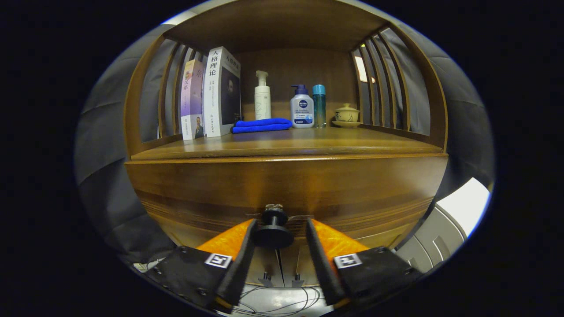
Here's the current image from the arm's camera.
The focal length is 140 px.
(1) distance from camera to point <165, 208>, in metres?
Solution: around 0.157 metres
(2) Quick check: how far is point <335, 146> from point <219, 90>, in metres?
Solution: around 0.276 metres
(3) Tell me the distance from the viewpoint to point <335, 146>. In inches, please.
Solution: around 5.3 inches
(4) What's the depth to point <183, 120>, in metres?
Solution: around 0.254 metres
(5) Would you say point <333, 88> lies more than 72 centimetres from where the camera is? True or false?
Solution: false
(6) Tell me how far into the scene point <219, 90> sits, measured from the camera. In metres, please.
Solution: around 0.248 metres
